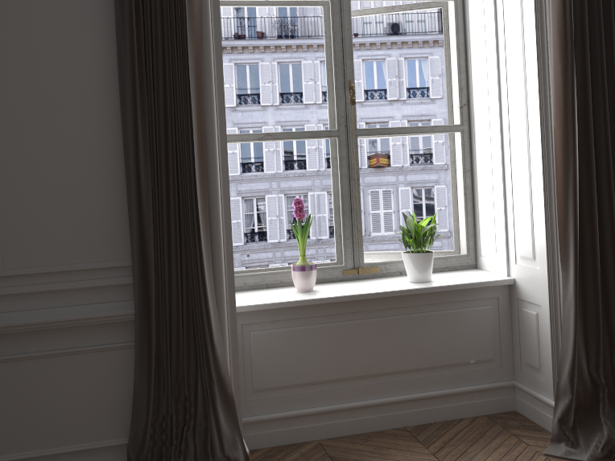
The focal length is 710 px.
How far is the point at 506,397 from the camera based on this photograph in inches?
148

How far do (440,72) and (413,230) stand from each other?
3.51 m

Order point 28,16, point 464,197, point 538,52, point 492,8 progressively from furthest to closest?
1. point 464,197
2. point 492,8
3. point 538,52
4. point 28,16

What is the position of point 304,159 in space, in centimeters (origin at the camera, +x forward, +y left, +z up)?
(669, 3, 67)

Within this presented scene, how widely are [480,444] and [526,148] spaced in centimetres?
141

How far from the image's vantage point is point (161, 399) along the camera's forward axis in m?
2.88

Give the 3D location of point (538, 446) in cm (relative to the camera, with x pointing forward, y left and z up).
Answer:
(332, -105, -97)

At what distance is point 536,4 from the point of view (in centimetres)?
326

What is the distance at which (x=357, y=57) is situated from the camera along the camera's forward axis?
21.9 ft

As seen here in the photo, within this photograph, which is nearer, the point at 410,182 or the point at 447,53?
the point at 447,53

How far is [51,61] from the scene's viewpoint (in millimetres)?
2776

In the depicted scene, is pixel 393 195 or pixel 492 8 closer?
pixel 492 8

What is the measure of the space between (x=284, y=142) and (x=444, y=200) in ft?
5.38

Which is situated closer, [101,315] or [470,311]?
[101,315]

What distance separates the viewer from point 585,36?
125 inches

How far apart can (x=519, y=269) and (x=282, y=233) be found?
132 inches

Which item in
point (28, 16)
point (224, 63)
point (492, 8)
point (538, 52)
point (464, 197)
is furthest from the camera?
point (224, 63)

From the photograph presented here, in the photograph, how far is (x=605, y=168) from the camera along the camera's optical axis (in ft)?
10.6

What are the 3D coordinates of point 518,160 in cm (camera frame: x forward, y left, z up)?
(353, -105, 35)

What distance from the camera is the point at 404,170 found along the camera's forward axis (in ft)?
22.3

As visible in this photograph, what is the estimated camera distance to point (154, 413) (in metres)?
2.87

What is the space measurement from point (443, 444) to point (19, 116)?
2360 mm

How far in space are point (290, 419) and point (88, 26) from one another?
2.02 metres
